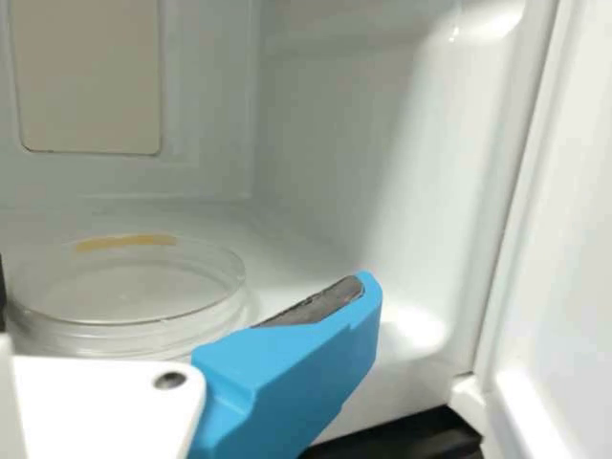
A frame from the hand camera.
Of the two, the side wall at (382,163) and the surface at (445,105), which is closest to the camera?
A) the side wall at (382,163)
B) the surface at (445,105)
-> B) the surface at (445,105)
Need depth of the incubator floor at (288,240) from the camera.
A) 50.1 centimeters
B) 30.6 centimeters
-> B) 30.6 centimeters
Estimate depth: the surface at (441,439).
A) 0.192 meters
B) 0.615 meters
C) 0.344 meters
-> A) 0.192 meters
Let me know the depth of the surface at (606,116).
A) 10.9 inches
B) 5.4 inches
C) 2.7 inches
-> B) 5.4 inches
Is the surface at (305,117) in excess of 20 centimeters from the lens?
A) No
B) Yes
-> B) Yes
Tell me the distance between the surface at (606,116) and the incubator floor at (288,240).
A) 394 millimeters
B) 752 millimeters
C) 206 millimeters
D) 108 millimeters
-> C) 206 millimeters
